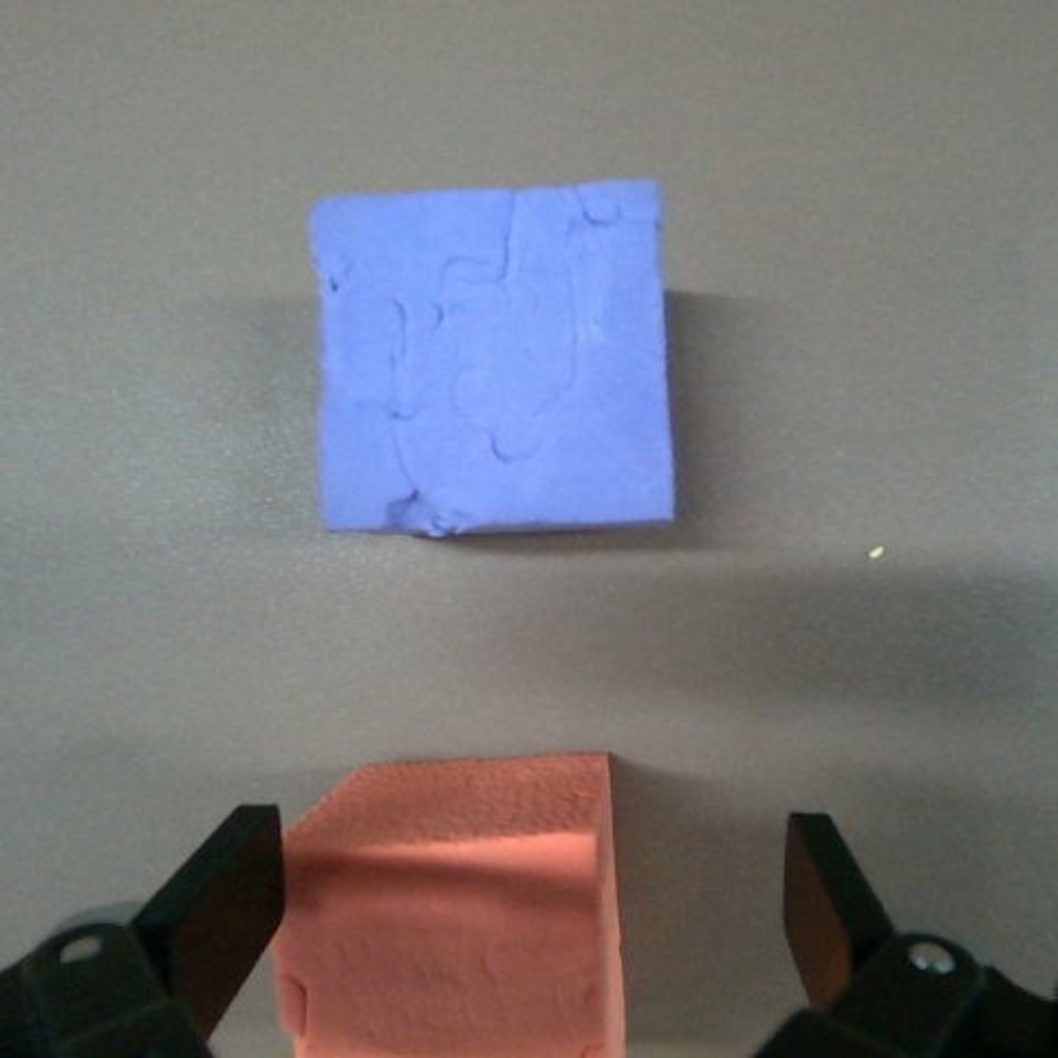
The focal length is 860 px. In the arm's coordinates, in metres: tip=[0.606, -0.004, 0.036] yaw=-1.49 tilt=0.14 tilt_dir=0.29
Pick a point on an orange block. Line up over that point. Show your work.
Orange block: at (452, 931)
Spot straight below the gripper: (535, 861)
Gap right in the picture ~ -0.013 m
Gap up in the picture ~ -0.007 m
Picture right, in the arm's axes = (cos(yaw), sin(yaw)) = (cos(-1.49), sin(-1.49)) = (0.081, -0.997)
Picture up, in the arm's axes = (-sin(yaw), cos(yaw)) = (0.997, 0.081)
Move = gap right * picture right + gap up * picture up = -0.013 * (0.081, -0.997) + (-0.007) * (0.997, 0.081) = (-0.008, 0.012) m
Goal = tip + move = (0.606, -0.004) + (-0.008, 0.012) = (0.598, 0.008) m
Distance to move = sqrt((-0.008)**2 + 0.012**2) = 0.014 m
Lined up before the move (within 0.02 m)? 0.014 < 0.02, so yes
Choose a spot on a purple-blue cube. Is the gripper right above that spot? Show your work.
Purple-blue cube: at (497, 402)
Spot straight below the gripper: (535, 861)
Gap right in the picture ~ -0.003 m
Gap up in the picture ~ 0.085 m
Picture right, in the arm's axes = (cos(yaw), sin(yaw)) = (cos(-1.49), sin(-1.49)) = (0.081, -0.997)
Picture up, in the arm's axes = (-sin(yaw), cos(yaw)) = (0.997, 0.081)
Move = gap right * picture right + gap up * picture up = -0.003 * (0.081, -0.997) + 0.085 * (0.997, 0.081) = (0.085, 0.010) m
Goal = tip + move = (0.606, -0.004) + (0.085, 0.010) = (0.691, 0.006) m
Distance to move = sqrt(0.085**2 + 0.010**2) = 0.086 m
Lined up (within 0.02 m)? 0.086 >= 0.02, so no
